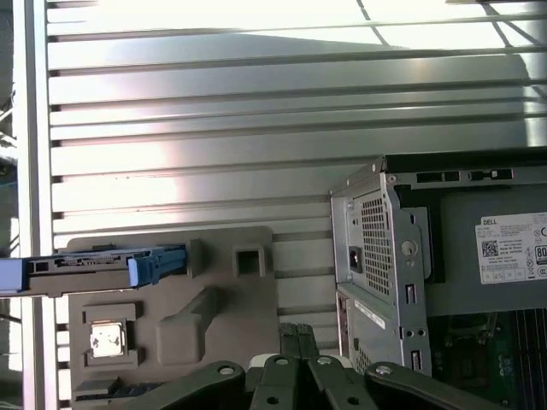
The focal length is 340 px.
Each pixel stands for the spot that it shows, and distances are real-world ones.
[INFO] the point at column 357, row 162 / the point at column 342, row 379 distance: 0.305 m
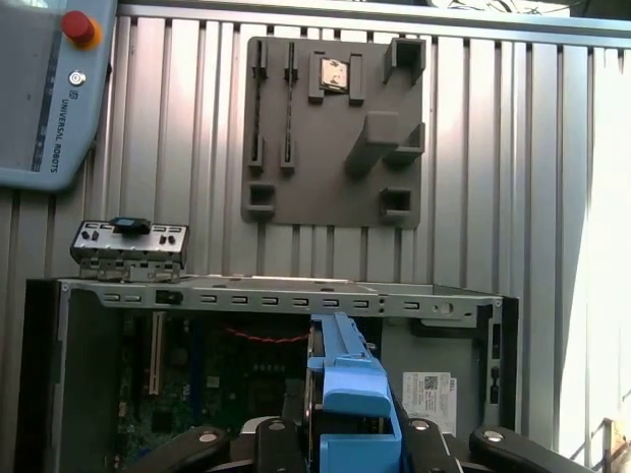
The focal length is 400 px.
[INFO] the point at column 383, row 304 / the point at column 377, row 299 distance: 0.006 m
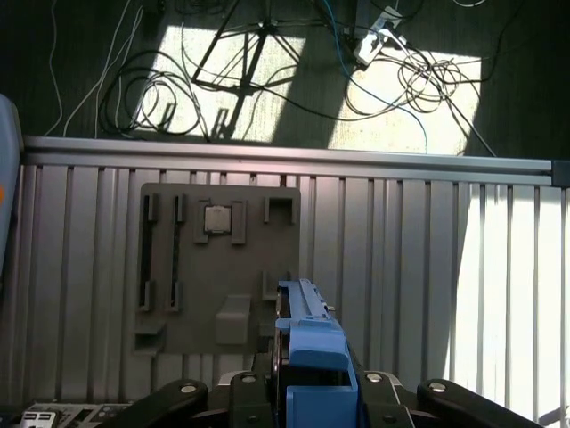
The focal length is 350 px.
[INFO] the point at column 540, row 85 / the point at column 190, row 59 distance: 1.379 m
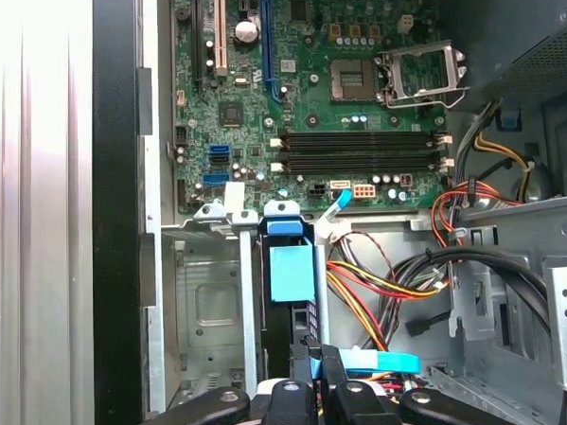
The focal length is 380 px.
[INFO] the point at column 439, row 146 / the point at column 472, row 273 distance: 0.114 m
